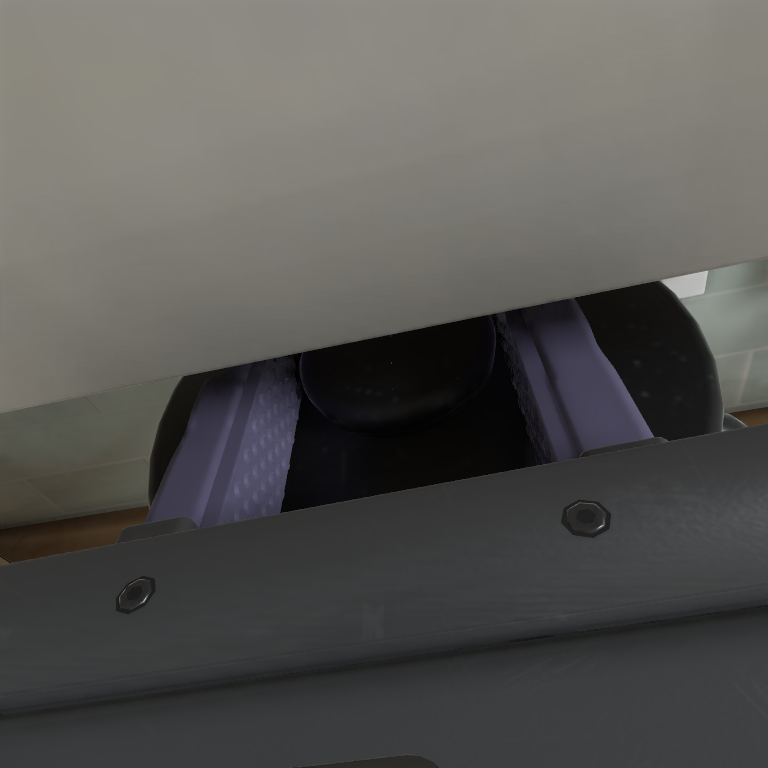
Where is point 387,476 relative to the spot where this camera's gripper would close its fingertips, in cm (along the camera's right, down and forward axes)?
(-0.1, 4.0, -2.3)

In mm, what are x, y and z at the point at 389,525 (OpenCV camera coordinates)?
(1, 16, 64)

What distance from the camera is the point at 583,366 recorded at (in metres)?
0.097

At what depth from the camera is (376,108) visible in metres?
0.060

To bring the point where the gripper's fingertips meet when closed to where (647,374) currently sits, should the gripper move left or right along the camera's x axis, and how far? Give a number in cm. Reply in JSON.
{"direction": "right", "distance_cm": 5.8}

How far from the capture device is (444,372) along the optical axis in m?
0.129

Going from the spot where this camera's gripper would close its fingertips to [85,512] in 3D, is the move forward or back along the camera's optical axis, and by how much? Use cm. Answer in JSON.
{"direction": "forward", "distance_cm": 54.1}

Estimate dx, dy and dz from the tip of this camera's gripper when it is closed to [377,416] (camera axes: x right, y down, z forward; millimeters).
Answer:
(-3, 26, -24)

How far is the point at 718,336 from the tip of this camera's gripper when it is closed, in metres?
0.450

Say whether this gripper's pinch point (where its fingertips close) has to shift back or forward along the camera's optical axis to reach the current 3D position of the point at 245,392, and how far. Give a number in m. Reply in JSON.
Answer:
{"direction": "back", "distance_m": 0.032}

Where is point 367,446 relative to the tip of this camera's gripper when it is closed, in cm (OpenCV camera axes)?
(-0.5, 3.4, -1.7)

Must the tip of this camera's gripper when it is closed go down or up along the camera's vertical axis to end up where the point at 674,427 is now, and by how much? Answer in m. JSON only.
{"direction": "down", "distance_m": 0.028}

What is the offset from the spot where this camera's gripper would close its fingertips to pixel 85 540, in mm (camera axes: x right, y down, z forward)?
(-349, 201, 519)

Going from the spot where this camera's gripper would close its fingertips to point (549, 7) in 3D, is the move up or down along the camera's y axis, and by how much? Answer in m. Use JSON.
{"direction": "up", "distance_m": 0.016}

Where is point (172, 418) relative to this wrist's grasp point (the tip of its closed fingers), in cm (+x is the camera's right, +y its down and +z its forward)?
(-6.2, 2.9, 1.2)

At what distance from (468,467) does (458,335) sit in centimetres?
3.1

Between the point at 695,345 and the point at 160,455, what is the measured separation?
0.449 feet

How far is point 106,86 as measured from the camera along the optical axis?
5.9 cm

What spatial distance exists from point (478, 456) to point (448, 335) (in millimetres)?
30

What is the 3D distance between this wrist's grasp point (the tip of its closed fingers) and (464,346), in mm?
27
